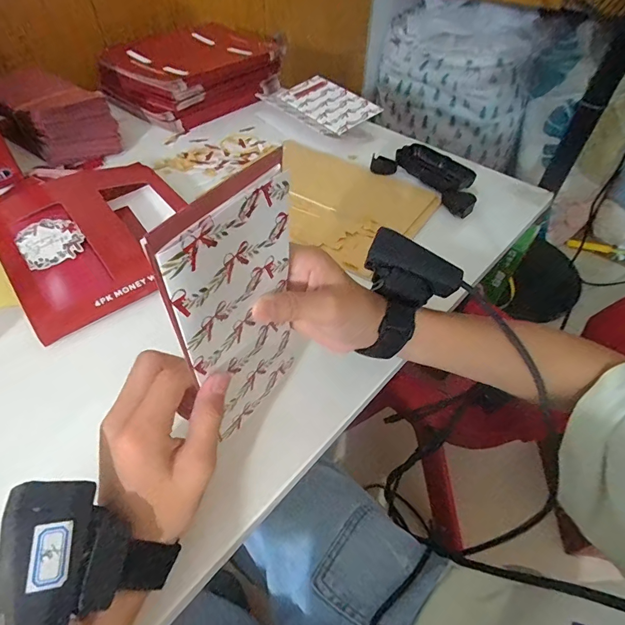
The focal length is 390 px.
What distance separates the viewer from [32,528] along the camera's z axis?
0.17 metres

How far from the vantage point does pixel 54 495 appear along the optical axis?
17.7 cm

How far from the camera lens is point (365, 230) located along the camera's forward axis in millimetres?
459

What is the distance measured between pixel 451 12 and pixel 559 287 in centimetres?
88.0

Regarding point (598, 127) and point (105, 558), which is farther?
point (598, 127)

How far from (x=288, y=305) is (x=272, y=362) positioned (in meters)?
0.06

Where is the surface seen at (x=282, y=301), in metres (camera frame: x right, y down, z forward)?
(-0.019, -0.007, 0.246)

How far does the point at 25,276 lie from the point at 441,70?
1.26 metres

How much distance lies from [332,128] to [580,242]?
1125 mm

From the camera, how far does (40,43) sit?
2.069 ft

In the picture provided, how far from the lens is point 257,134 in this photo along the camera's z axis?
62.6 cm

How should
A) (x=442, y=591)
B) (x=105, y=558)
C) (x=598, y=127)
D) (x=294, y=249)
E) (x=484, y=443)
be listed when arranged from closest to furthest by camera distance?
(x=105, y=558) < (x=294, y=249) < (x=442, y=591) < (x=484, y=443) < (x=598, y=127)

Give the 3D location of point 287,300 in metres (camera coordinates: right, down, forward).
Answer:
(-0.016, -0.007, 0.247)

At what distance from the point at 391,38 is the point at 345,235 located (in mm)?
1122

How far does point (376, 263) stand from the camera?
28.8 centimetres

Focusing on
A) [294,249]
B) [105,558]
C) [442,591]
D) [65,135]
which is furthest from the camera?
[65,135]

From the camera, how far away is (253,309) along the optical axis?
240 mm

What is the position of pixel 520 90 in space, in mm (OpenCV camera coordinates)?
(616, -657, 1149)

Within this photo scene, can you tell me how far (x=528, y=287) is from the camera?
1.23m

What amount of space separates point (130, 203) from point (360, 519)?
0.44 metres

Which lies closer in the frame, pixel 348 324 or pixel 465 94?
pixel 348 324

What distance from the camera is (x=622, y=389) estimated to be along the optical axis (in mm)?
268

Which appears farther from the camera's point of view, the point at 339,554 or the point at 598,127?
the point at 598,127
